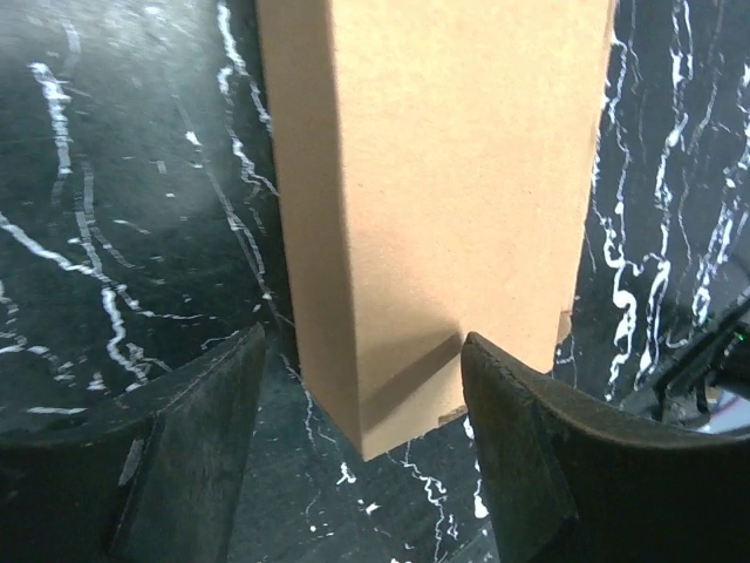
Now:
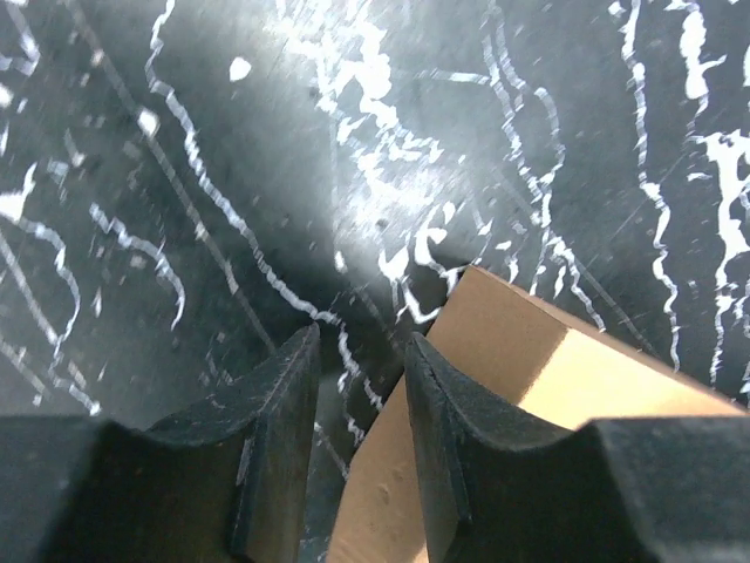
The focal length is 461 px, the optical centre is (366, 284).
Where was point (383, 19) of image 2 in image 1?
out of view
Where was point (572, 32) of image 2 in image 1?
out of view
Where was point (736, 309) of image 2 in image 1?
[610, 111]
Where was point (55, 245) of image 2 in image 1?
out of view
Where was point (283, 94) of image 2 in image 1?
out of view
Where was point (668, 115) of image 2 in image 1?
out of view
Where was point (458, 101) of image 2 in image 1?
out of view
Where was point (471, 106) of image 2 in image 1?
out of view
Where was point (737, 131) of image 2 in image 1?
out of view
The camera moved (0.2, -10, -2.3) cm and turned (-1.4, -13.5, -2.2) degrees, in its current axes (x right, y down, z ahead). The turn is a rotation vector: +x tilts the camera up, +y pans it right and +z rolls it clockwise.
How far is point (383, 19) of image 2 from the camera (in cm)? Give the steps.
In image 1: out of view, so can't triangulate
Estimated depth: about 12.3 cm
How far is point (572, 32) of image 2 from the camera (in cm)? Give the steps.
In image 1: out of view, so can't triangulate
Estimated depth: about 14.1 cm
